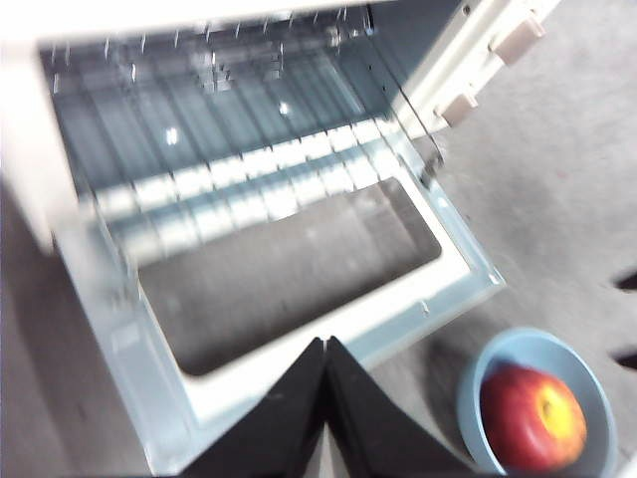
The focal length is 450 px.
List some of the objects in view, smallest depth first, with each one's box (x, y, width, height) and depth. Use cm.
red apple: [481, 364, 105, 108]; 31.3 cm
white toaster oven: [3, 0, 553, 474]; 32.8 cm
blue bowl: [457, 328, 160, 150]; 36.1 cm

